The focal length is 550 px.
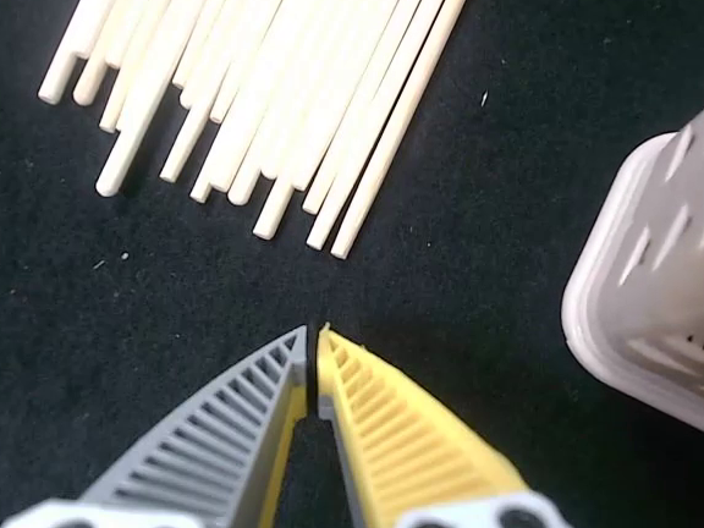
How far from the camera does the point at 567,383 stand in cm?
14.7

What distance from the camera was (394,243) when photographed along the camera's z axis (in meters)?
0.156

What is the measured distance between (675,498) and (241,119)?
0.501 ft

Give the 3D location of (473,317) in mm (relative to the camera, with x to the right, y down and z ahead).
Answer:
(33, 14, 151)

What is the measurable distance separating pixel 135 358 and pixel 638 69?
0.165 m

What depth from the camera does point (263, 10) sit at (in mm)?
169

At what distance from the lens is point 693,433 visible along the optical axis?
143 millimetres

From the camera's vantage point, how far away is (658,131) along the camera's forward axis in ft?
0.523

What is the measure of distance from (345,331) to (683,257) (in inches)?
3.22

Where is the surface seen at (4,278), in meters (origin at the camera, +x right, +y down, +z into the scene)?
(-0.100, 0.004, 0.158)

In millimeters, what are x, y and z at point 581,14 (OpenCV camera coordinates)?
(69, -75, 168)

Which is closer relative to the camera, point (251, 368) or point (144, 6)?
point (251, 368)

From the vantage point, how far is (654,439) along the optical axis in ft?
0.470

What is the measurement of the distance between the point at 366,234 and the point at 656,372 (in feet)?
0.261

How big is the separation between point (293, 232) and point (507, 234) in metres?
0.060

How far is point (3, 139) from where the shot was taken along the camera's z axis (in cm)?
16.7

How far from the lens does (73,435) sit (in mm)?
149

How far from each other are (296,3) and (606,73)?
94 millimetres

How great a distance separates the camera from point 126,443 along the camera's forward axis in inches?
5.83

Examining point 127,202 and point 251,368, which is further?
point 127,202

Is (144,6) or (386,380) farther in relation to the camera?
(144,6)
